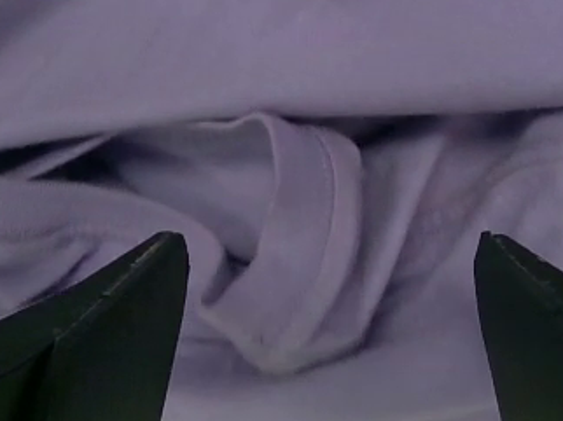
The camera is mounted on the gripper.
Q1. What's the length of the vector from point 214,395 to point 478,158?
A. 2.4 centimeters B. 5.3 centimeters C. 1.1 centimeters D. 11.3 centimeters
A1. D. 11.3 centimeters

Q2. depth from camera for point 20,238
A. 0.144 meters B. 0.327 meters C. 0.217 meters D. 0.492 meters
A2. C. 0.217 meters

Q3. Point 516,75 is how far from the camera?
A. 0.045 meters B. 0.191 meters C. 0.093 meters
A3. B. 0.191 meters

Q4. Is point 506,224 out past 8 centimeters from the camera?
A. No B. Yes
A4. B. Yes

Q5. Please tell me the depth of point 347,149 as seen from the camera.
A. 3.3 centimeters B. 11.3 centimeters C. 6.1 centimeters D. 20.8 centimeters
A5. D. 20.8 centimeters

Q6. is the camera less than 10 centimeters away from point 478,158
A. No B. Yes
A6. A. No

